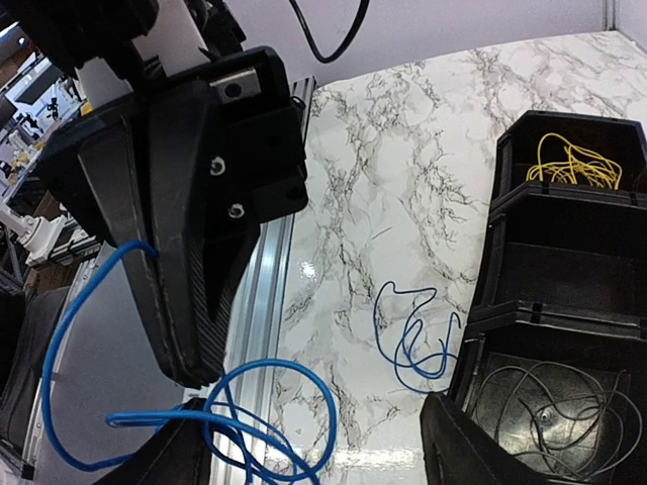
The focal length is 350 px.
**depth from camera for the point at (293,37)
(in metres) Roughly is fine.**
roughly 0.67 metres

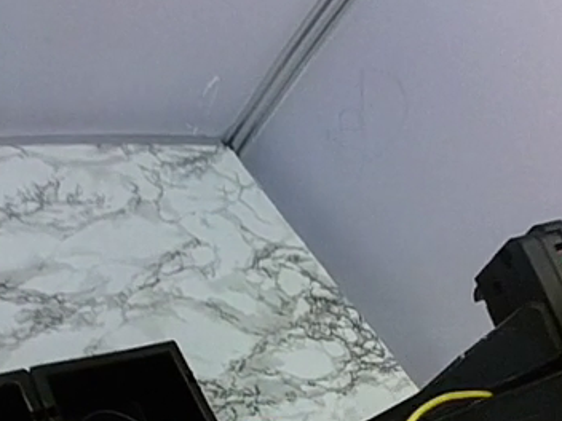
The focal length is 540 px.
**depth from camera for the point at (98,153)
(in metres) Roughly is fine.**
roughly 0.65 metres

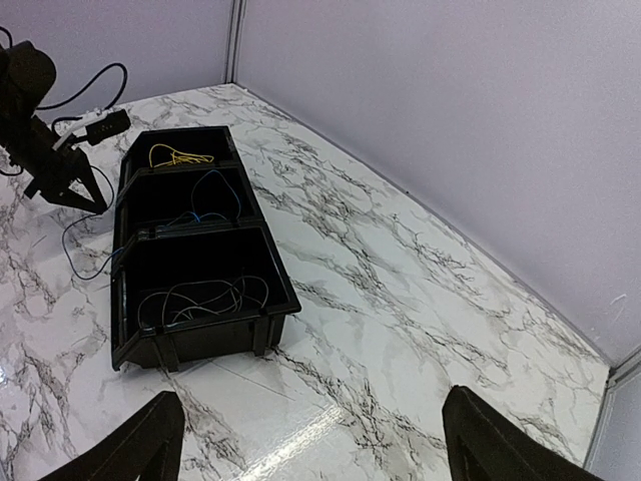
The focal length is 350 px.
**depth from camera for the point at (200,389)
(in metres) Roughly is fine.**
roughly 0.30 metres

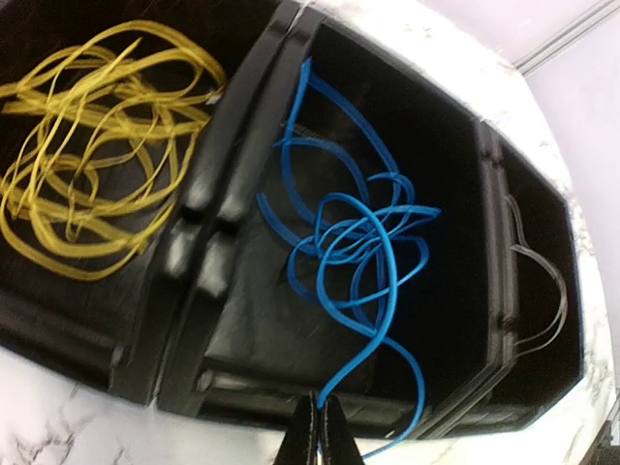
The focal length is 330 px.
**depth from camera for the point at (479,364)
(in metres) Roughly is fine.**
roughly 0.12 metres

